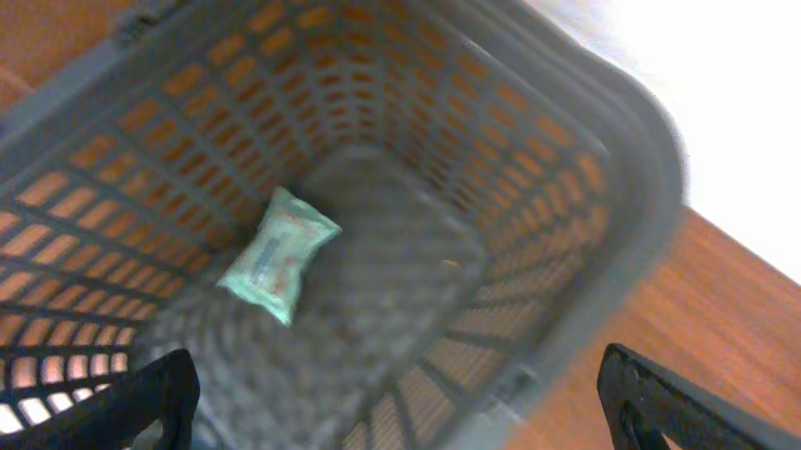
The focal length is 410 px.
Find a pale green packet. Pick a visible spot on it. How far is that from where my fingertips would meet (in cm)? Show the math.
Where the fingertips would meet: pixel (397, 369), depth ≈ 9.5 cm
Pale green packet: pixel (263, 275), depth ≈ 39.8 cm
Ahead = object depth − fingertip depth = 39.8 − 9.5 = 30.3 cm
Right of the fingertips ≈ -13.5 cm
Down from the fingertips ≈ 1.5 cm
Total distance = √(ahead² + right² + down²) = √(30.3² + (-13.5)² + 1.5²) = 33.2 cm
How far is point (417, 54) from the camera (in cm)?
30.1
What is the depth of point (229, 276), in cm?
40.2
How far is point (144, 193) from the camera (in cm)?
30.6
